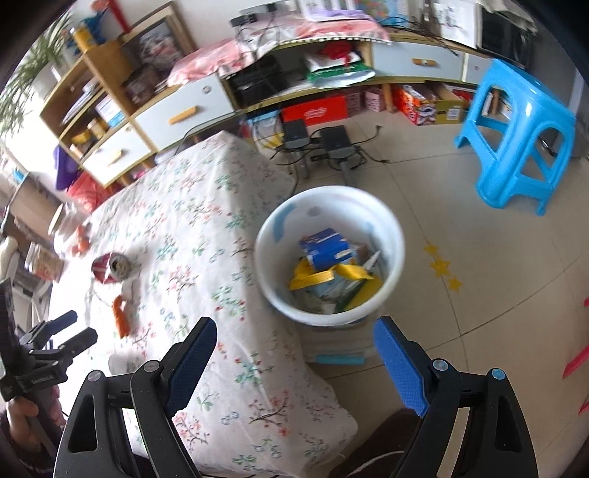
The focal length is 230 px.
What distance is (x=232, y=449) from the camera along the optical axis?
0.172 meters

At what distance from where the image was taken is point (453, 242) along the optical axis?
0.531 meters

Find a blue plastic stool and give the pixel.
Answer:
(515, 136)

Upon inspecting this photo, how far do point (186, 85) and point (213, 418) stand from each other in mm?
897

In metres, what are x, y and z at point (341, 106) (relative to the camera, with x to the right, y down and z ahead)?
(0.193, -0.653, 0.800)

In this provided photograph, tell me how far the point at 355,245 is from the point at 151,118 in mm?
856

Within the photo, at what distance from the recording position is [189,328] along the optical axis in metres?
0.249

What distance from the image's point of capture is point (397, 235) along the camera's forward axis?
24.8 cm

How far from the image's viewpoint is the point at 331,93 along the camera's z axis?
0.767m

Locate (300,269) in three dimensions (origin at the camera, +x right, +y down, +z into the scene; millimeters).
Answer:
(8, 16, 342)

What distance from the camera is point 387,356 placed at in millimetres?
91

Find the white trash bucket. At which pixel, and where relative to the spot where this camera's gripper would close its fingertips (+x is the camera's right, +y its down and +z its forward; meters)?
[382,220], offset (0.112, -0.087, 0.150)

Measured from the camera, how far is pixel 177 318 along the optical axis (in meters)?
0.260

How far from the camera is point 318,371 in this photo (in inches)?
18.91

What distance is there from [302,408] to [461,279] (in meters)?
0.513

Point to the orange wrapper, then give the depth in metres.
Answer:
(121, 317), 0.270 metres

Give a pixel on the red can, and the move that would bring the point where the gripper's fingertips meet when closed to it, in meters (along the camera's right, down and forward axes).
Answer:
(110, 266), offset (-0.310, -0.024, 0.155)

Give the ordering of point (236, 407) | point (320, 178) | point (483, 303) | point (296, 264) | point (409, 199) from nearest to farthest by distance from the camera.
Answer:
point (236, 407), point (296, 264), point (483, 303), point (409, 199), point (320, 178)

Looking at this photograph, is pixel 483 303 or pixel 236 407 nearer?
pixel 236 407

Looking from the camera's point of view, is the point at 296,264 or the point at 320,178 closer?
the point at 296,264

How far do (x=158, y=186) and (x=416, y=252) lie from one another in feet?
2.126
